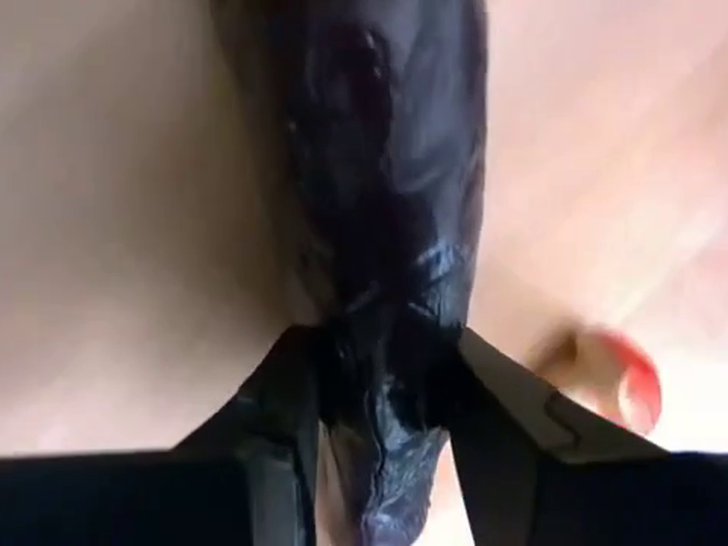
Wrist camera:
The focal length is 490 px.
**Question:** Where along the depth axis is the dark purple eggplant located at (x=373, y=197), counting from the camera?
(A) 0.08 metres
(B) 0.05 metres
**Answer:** (A) 0.08 metres

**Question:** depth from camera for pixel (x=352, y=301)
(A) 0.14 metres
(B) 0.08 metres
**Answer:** (B) 0.08 metres

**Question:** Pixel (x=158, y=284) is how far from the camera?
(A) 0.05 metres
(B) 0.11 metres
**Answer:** (B) 0.11 metres

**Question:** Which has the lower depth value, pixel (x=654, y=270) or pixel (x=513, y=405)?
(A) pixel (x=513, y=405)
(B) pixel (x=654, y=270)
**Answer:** (A) pixel (x=513, y=405)

